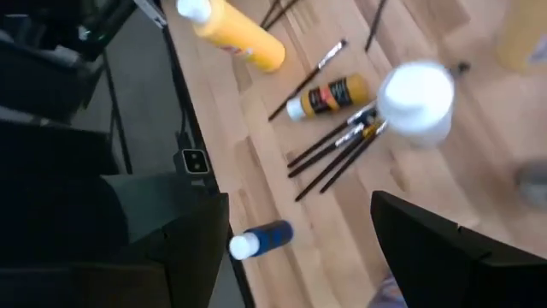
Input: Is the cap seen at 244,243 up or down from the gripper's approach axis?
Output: Down.
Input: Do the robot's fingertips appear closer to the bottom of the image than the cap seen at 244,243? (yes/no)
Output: No.
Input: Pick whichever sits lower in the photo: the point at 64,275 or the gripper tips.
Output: The point at 64,275.
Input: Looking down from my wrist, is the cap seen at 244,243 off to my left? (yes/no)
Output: Yes.
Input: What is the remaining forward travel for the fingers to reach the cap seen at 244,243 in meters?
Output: 0.159 m.
